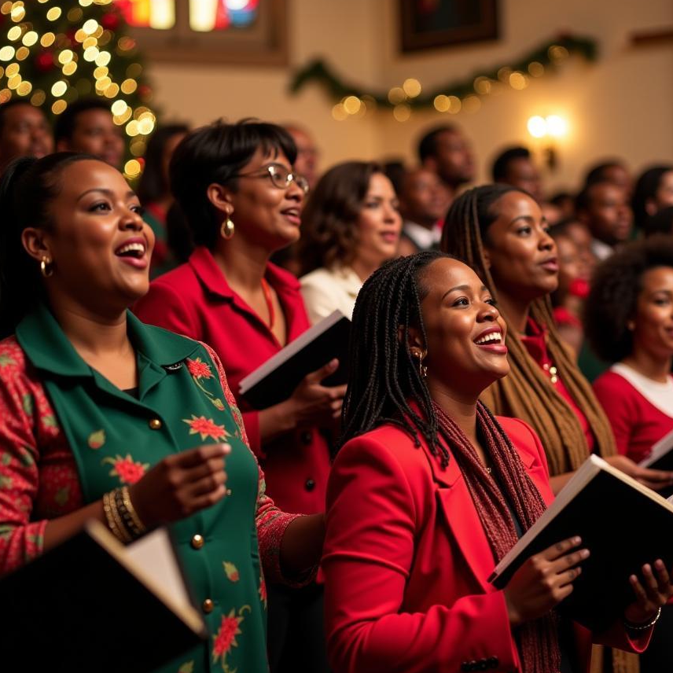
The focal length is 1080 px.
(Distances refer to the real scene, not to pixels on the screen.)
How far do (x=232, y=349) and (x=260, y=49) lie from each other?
6.92 m

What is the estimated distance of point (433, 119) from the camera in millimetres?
9455

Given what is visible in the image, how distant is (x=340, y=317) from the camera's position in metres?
2.32

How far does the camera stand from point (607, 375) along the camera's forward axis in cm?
315

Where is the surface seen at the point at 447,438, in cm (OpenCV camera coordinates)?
(19, 18, 189)

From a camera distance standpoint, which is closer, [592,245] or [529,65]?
[592,245]

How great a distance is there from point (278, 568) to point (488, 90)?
777 centimetres

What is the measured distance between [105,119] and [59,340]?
2.73 m

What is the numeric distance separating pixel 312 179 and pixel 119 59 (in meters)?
2.04

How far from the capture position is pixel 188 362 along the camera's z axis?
190 centimetres

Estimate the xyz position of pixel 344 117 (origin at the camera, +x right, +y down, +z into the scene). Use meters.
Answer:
(0.07, -1.94, 9.56)

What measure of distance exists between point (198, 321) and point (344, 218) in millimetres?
737

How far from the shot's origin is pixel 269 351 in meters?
2.72

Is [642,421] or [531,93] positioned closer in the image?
[642,421]

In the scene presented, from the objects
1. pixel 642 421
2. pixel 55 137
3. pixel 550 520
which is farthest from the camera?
pixel 55 137

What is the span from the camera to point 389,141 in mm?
9764

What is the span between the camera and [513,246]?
108 inches

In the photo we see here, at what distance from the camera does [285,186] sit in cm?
280

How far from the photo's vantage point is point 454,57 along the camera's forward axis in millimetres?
9348

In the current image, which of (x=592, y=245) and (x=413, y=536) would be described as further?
(x=592, y=245)

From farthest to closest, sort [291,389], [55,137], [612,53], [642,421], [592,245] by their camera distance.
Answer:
1. [612,53]
2. [592,245]
3. [55,137]
4. [642,421]
5. [291,389]

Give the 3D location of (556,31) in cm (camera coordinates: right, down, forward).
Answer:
(180, -250, 882)

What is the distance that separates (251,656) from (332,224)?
5.52ft
